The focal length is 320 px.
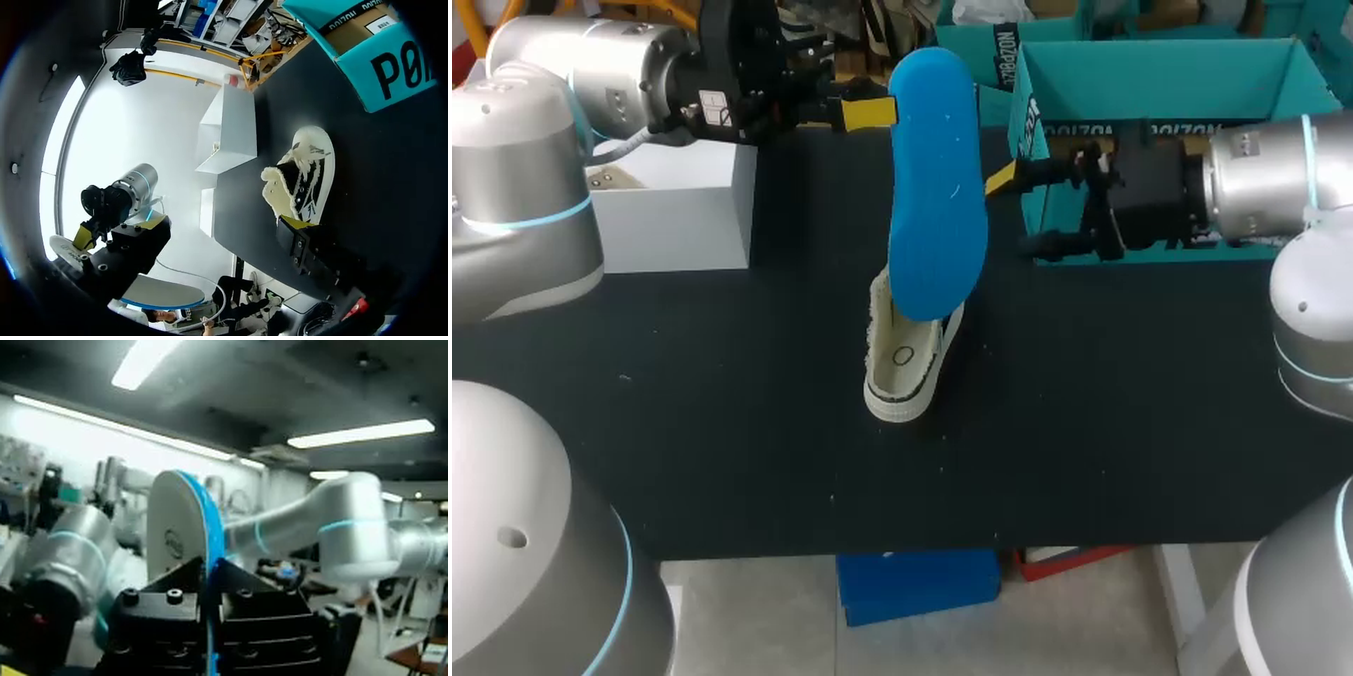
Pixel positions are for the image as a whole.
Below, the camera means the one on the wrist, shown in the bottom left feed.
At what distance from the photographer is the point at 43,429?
3.998m

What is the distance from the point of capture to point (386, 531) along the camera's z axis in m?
0.485

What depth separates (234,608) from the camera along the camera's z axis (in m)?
0.092

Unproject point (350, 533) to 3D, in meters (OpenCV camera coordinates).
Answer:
(0.196, 0.045, 0.461)

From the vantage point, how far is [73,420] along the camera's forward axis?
4.213 m

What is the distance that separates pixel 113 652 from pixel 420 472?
18.542 ft

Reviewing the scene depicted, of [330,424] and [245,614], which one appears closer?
[245,614]

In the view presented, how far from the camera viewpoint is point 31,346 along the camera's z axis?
3.063 m

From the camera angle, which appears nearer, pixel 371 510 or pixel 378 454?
pixel 371 510

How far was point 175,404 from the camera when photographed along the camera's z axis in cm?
407.5

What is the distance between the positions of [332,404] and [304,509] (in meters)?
3.509

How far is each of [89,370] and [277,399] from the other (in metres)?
2.527

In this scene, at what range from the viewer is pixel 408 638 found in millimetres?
2725

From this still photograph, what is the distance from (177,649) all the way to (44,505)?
4239 millimetres

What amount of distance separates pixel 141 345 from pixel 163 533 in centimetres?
249.1

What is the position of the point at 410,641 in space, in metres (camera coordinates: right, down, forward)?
(1.911, 1.478, 2.644)

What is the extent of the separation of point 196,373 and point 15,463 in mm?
2924

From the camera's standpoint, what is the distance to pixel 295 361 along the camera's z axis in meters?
2.710

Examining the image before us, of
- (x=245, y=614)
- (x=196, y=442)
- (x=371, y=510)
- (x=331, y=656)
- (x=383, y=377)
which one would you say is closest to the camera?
(x=245, y=614)

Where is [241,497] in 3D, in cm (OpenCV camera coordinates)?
(25.6, -15.3, 470.3)

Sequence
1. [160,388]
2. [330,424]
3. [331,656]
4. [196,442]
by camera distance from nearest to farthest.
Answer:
[331,656], [160,388], [330,424], [196,442]

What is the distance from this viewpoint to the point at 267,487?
4.799 meters

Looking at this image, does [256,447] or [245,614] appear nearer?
[245,614]
